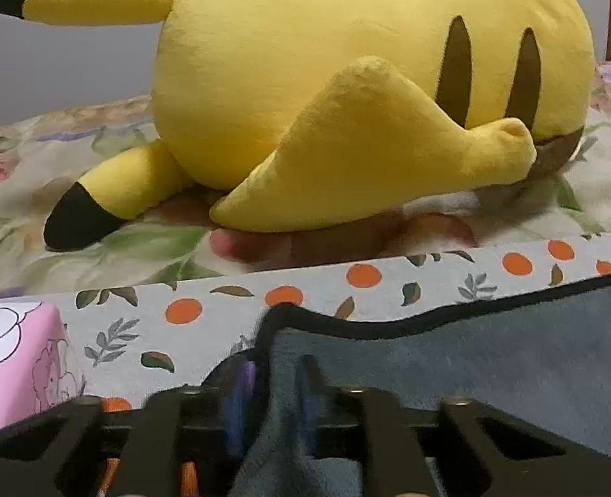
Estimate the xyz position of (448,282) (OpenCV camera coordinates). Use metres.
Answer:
(0.085, 0.020, 0.271)

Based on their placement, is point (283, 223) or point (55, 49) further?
point (55, 49)

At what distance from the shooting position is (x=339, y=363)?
20.7cm

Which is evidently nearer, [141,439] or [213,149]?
[141,439]

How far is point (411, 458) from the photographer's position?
0.07 m

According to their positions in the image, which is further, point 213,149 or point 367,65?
point 213,149

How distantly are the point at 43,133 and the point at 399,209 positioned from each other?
482mm

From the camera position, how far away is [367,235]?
341 mm

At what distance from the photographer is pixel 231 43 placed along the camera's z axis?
0.937 feet

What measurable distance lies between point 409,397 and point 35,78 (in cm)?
147.0

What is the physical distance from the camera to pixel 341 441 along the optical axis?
0.317 ft

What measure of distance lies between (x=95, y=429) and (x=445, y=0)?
36.0 centimetres

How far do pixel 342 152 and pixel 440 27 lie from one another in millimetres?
150

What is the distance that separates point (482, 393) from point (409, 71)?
0.737 feet

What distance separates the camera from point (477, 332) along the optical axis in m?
0.22

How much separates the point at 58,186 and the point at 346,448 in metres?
0.45

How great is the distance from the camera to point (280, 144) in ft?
0.89

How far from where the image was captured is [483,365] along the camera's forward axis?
0.20 m

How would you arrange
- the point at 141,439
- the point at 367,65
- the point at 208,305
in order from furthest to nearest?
the point at 208,305, the point at 367,65, the point at 141,439

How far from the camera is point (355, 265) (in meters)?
0.29

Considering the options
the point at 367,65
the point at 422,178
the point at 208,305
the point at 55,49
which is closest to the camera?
the point at 367,65

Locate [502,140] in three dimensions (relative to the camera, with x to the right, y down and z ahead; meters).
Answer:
(0.135, -0.074, 0.300)

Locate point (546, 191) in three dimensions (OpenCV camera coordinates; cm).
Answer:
(22.8, -5.4, 40.5)
